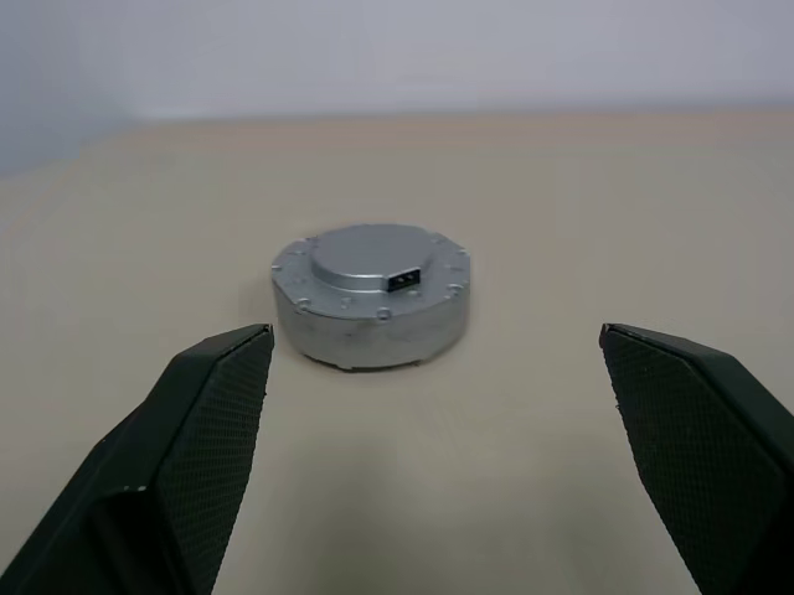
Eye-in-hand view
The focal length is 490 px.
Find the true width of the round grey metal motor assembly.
7.9 centimeters
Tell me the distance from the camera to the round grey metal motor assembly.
19.0 centimeters
